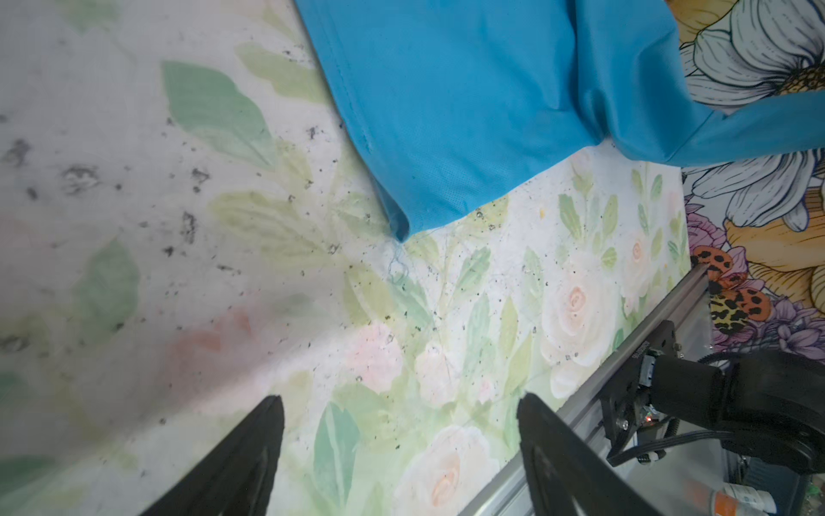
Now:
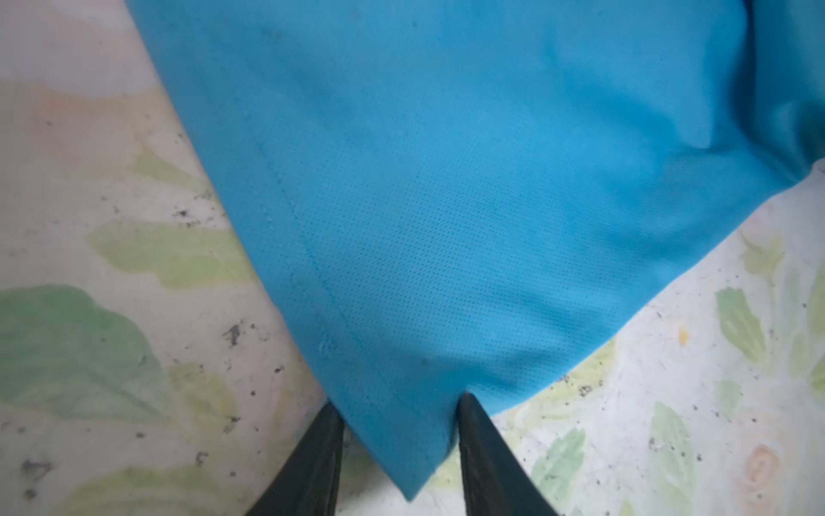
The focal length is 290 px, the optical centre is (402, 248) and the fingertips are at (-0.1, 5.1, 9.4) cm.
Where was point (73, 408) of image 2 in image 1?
[222, 146]
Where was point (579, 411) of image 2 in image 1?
[488, 238]
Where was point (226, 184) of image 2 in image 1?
[318, 43]
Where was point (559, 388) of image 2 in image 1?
[478, 221]
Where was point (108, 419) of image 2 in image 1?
[241, 159]
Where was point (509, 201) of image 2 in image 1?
[459, 107]
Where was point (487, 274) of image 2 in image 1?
[446, 142]
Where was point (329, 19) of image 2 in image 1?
out of view
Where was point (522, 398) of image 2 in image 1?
[460, 215]
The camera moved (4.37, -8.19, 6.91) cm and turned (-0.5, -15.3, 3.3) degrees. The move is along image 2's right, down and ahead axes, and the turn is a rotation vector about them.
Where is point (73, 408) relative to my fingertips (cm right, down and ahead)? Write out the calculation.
Same point in image 1: (222, 146)
Lens distortion: small, but non-square pixels can throw off triangulation
Depth by eye ≈ 7.9 cm
Right of the camera ≈ -9.0 cm
Down from the camera ≈ 4.1 cm
Offset = (right, down, depth) - fingertips = (-9.0, 4.1, 7.9) - (-0.1, 5.1, 9.4) = (-8.9, -1.0, -1.5) cm
If I closed now, would that point be between the fingertips? no
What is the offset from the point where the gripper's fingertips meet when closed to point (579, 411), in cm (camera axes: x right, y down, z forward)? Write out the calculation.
Same point in image 1: (488, 238)
Lens distortion: small
With the camera's turn undone = (488, 238) rotated by (0.5, 15.3, -3.3) degrees = (581, 226)
Disparity in y = 226 - 411 = -185 px
Pixels from centre = 226 - 248 = -22 px
Depth = (focal length * move down - pixels from centre * move ahead) / disparity = (290 * (-8.19) - (-22) * 6.91) / (-185) = (-2375.1 - (-152.02)) / (-185) = -2223.08 / (-185) = 12.0 cm
Right of the camera ≈ 7.3 cm
Down from the camera ≈ 6.3 cm
Offset = (right, down, depth) - fingertips = (7.3, 6.3, 12.0) - (-0.1, 5.1, 9.4) = (7.4, 1.2, 2.6) cm
If I closed now, would that point be between the fingertips? no
